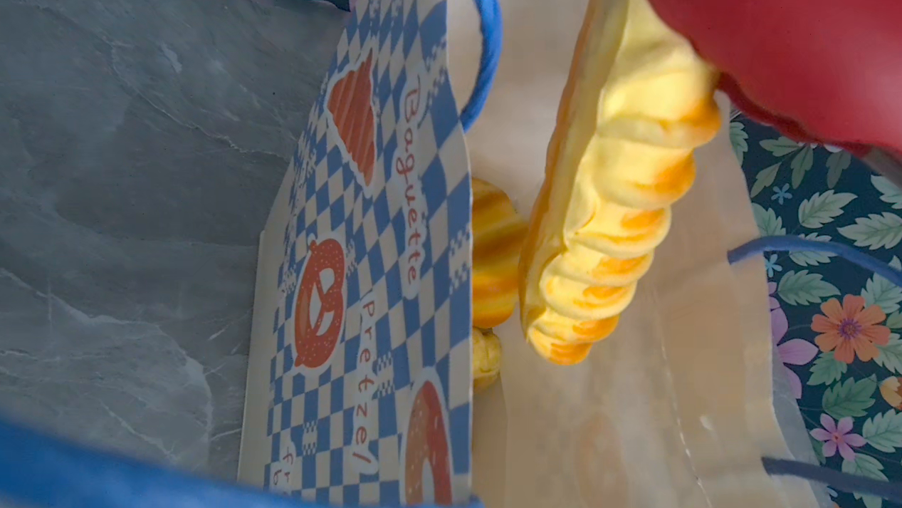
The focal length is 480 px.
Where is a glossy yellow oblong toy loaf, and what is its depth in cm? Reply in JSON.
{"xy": [638, 114], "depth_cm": 13.6}
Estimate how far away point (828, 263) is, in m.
0.667
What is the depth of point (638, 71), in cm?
13.0
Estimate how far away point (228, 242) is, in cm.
35.0
